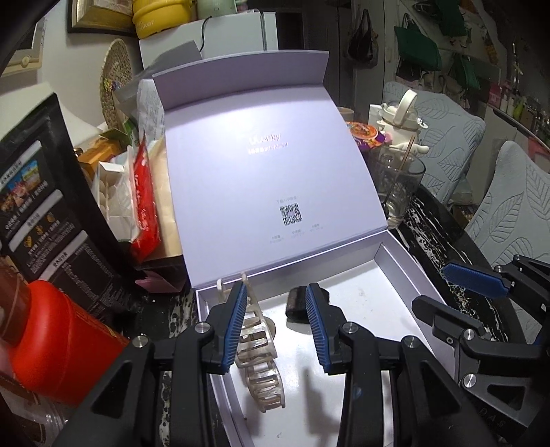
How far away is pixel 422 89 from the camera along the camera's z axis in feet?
3.713

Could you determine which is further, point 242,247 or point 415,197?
point 415,197

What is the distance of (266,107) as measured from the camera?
0.741ft

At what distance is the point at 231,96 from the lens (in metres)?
0.224

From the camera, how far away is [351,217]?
8.52 inches

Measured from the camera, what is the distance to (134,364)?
0.051 meters

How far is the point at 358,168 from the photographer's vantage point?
0.745 ft

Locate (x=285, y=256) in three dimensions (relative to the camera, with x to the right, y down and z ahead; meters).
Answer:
(0.011, 0.023, 0.201)

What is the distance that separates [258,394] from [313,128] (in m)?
0.269

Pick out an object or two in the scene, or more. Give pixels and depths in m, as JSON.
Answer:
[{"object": "raised lid", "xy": [261, 178], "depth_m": 0.210}, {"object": "lilac box", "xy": [409, 275], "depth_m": 0.198}, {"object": "hair clip", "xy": [259, 358], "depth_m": 0.135}]

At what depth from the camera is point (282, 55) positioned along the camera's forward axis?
0.633 feet

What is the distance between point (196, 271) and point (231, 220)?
59mm

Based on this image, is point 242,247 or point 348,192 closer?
point 242,247

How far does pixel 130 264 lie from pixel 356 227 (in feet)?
0.859

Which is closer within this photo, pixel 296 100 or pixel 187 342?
pixel 187 342

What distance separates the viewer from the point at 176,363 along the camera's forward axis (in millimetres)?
56

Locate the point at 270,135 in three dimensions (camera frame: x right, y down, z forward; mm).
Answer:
(-4, -109, 219)

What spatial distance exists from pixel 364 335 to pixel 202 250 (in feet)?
0.527
